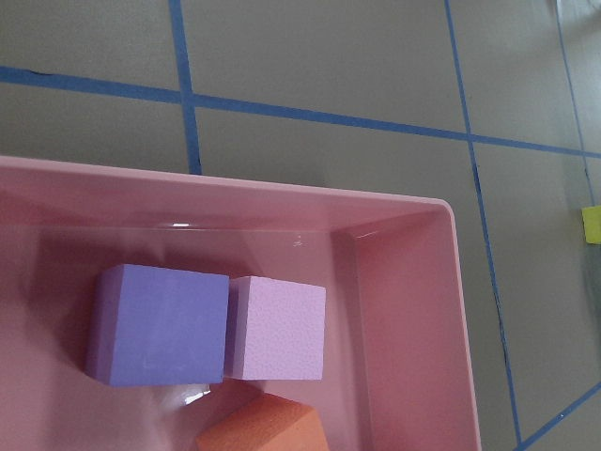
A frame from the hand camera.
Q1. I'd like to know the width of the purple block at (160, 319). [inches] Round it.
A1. 3 in.

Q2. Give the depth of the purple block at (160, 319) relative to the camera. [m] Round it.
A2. 0.23 m.

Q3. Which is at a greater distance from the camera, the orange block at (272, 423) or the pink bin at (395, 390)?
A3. The pink bin.

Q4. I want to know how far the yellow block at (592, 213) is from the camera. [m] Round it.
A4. 0.77 m.

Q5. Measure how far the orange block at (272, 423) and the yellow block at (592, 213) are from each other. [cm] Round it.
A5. 75 cm.

